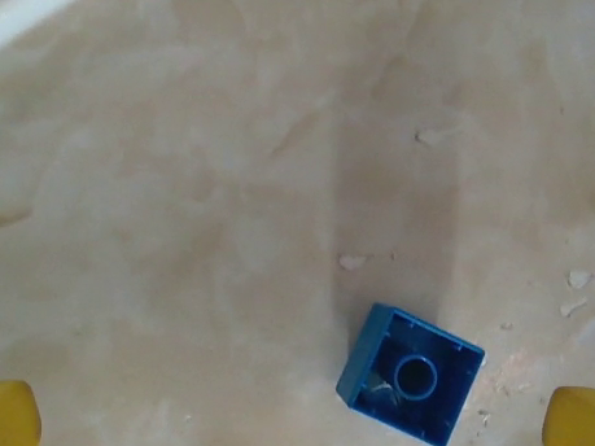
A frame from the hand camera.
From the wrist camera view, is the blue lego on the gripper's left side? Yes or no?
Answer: no
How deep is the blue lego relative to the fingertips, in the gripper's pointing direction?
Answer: Looking down the gripper's axis, the fingertips are behind the blue lego by 50 millimetres.
